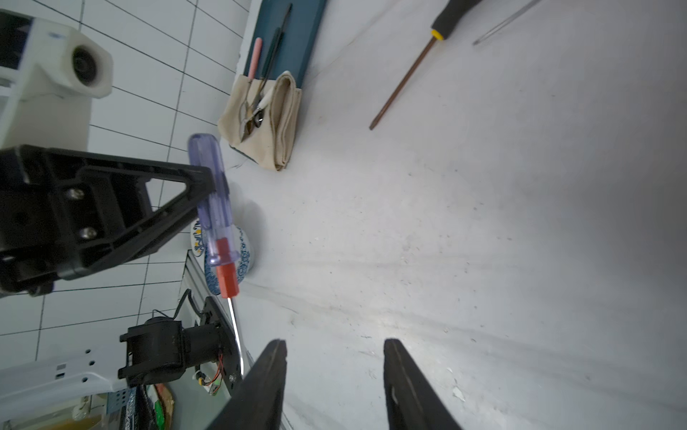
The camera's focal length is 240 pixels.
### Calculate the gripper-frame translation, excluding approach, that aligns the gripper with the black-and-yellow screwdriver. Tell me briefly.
0.099 m right and 0.134 m up.

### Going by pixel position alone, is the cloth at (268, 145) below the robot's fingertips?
No.

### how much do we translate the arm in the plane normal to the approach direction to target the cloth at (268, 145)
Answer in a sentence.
The offset is 0.116 m left and 0.005 m up.

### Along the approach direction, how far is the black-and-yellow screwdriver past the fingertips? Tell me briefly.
About 0.201 m.

